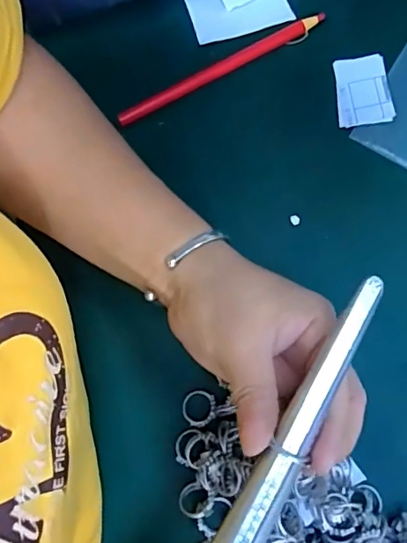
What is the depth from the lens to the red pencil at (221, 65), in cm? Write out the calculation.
Edges: (118, 121), (324, 16)
Real size across the line of sight ~ 16.8 cm
Size in pixels = sqrt((324 - 118)**2 + (121 - 16)**2) = 231 px
Focal length ~ 500 px
Distance = focal length * real size / size in pixels = 500 * 16.8 / 231 = 36.4 cm
